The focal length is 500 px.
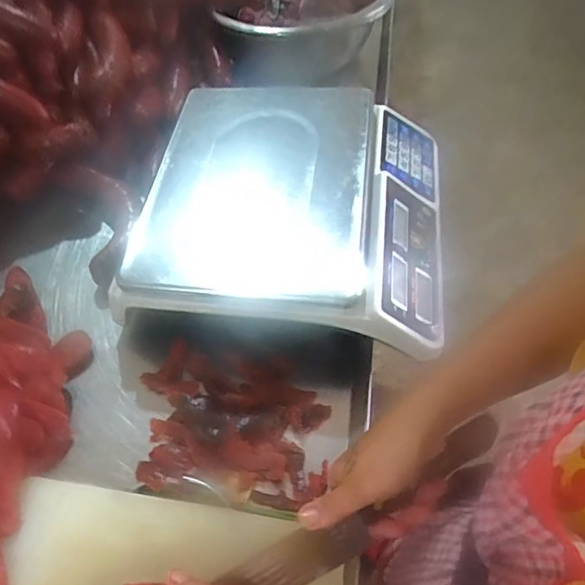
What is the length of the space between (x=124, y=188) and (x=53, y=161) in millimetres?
95

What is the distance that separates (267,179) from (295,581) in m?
0.41

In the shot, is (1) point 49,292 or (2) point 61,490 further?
(1) point 49,292

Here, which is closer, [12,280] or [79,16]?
[12,280]

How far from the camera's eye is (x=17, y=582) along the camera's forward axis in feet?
1.19

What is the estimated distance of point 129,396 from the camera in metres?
0.50

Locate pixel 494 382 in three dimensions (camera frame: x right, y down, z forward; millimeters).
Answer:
(138, 64, 358)

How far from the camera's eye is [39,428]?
43.1 centimetres

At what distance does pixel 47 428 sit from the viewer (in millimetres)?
434

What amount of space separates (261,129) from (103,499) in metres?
0.41

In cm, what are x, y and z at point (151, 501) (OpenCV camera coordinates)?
(-12.2, 18.2, 40.7)

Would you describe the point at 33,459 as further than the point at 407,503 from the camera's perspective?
Yes

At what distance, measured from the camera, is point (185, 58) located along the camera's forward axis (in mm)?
784

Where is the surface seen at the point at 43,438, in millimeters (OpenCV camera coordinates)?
(-231, 136, 431)

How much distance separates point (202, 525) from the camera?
0.40 meters

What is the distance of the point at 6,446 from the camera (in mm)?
410

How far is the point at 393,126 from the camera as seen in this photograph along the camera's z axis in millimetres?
674

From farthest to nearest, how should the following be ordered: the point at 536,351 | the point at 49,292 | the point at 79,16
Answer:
the point at 79,16
the point at 49,292
the point at 536,351

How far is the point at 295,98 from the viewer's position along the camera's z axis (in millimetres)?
617

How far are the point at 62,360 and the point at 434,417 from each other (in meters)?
0.36

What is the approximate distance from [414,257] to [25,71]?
1.661 ft

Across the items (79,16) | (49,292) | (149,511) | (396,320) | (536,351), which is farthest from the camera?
(79,16)

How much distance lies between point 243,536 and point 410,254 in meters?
0.32
